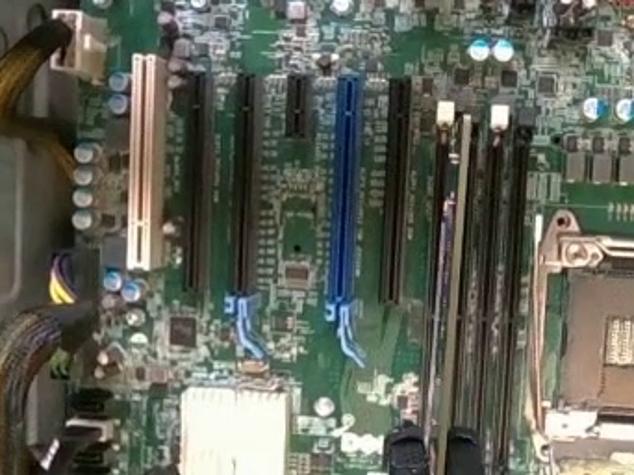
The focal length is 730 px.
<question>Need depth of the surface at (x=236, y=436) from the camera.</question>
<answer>30.2 cm or so.</answer>
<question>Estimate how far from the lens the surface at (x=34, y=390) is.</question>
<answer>Approximately 31.2 cm.</answer>
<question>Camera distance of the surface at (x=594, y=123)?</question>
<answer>The camera is 28.2 cm from the surface at (x=594, y=123).</answer>
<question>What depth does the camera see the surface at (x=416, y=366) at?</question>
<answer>It's about 29.9 cm away.</answer>
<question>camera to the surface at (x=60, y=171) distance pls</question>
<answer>Somewhere near 31.3 cm.</answer>
